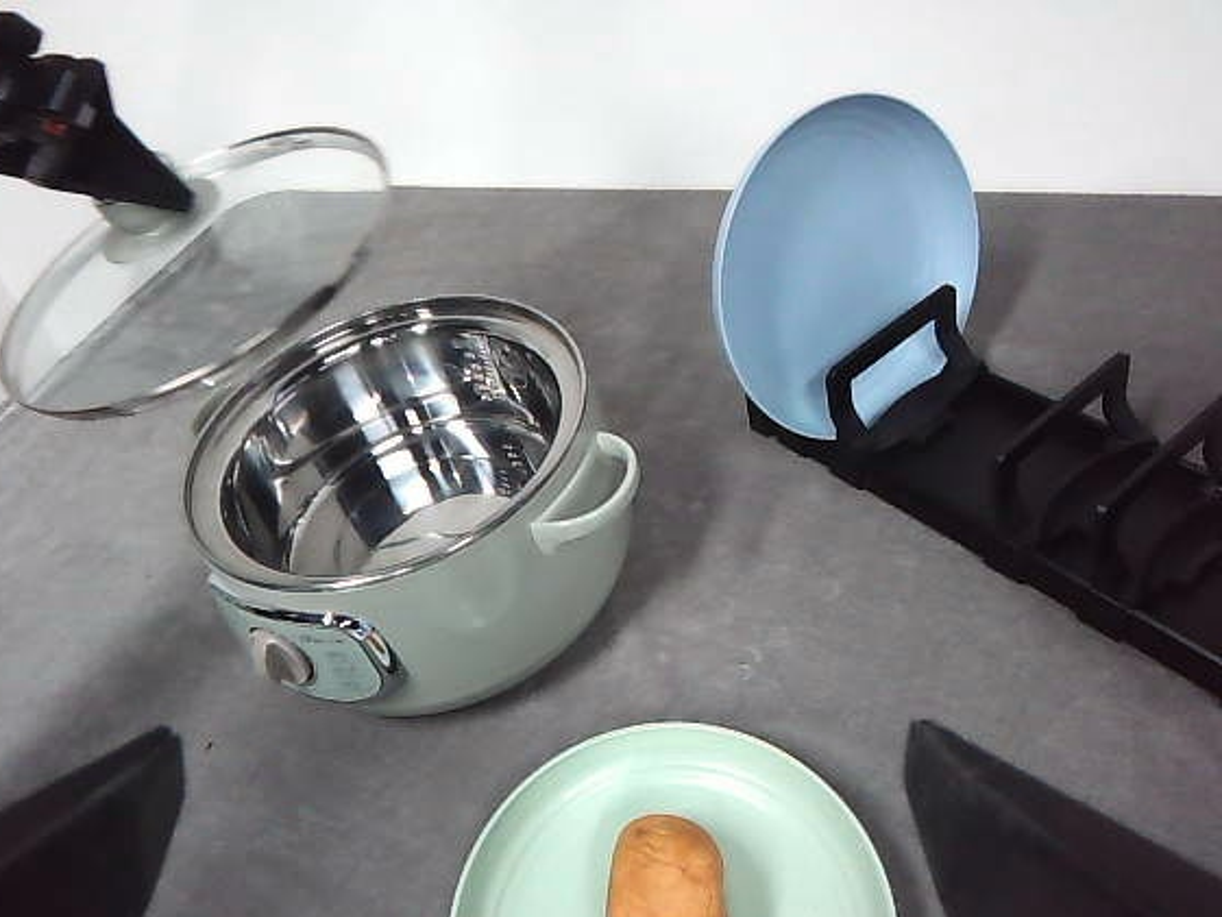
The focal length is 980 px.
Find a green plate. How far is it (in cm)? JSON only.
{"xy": [813, 915], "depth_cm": 44.2}
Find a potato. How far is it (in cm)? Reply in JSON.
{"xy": [667, 915], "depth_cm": 41.4}
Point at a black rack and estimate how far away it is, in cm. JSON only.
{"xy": [1098, 512], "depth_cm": 47.6}
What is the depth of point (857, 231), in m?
0.612
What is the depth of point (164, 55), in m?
1.082
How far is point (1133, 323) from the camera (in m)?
0.647
